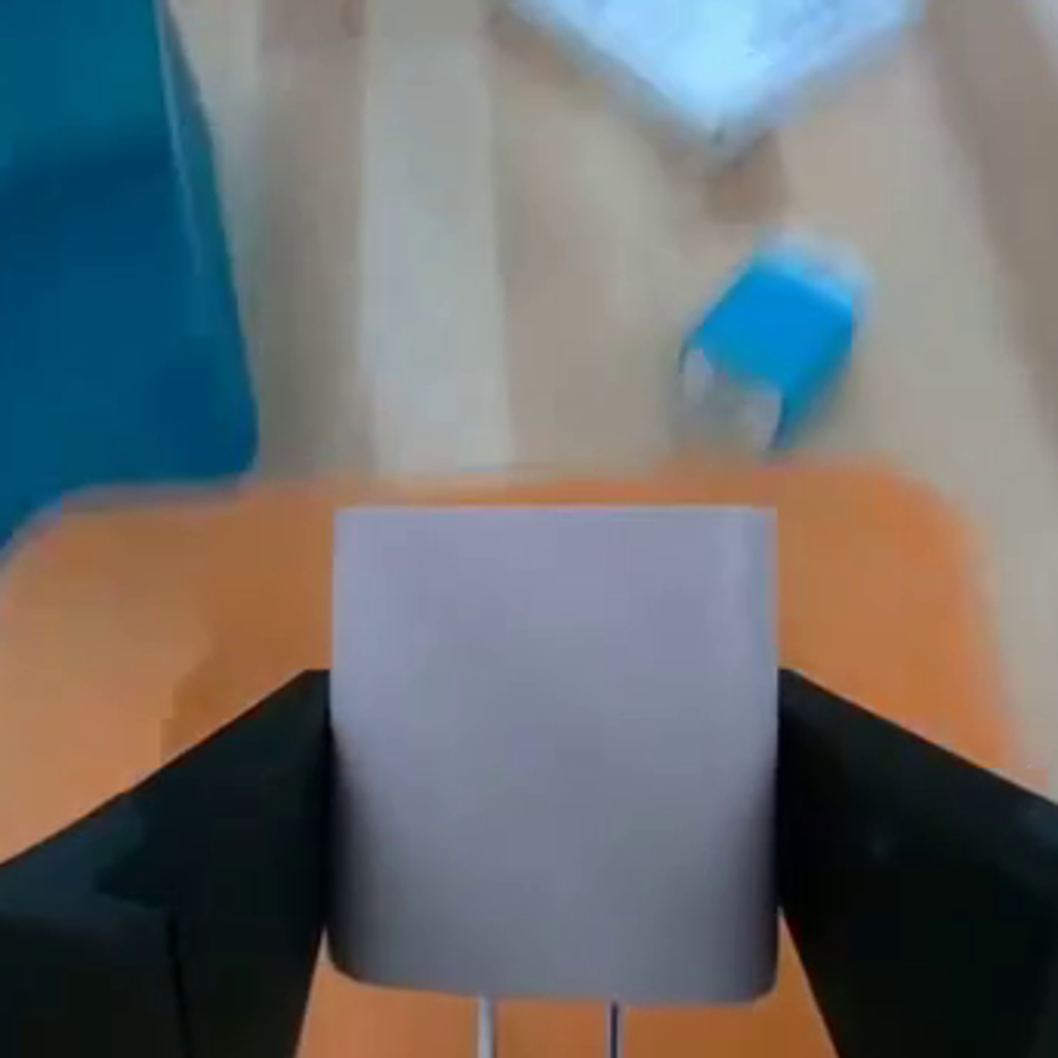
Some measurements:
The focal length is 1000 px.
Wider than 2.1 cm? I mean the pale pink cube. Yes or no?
yes
